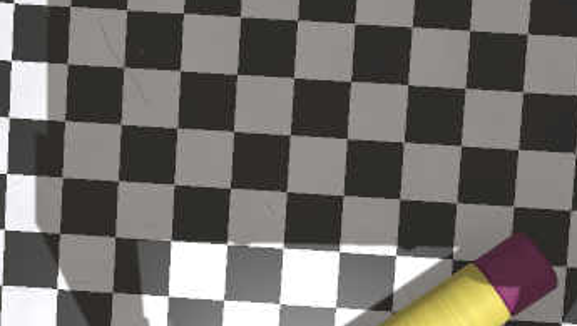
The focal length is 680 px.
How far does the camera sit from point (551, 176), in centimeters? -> 17.7
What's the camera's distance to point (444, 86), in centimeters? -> 17.9
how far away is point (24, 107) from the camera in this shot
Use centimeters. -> 18.4
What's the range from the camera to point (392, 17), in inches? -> 7.1
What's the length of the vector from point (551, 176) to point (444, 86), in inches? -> 1.5
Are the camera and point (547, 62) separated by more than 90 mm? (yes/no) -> yes
